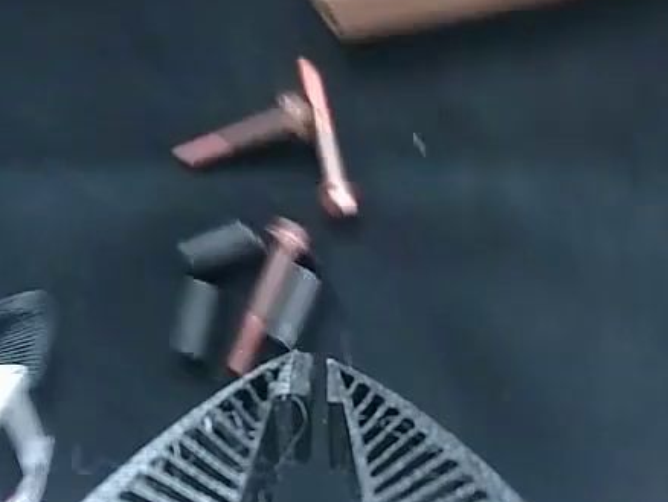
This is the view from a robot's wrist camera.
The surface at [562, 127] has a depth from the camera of 0.31 m.
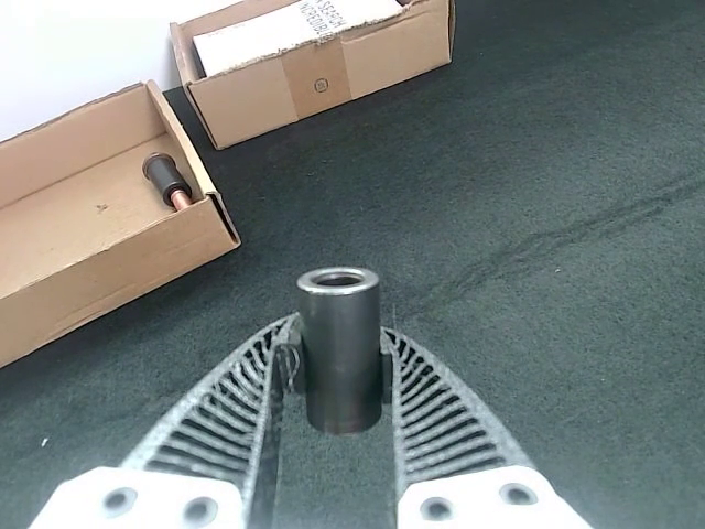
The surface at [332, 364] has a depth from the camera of 0.12 m.
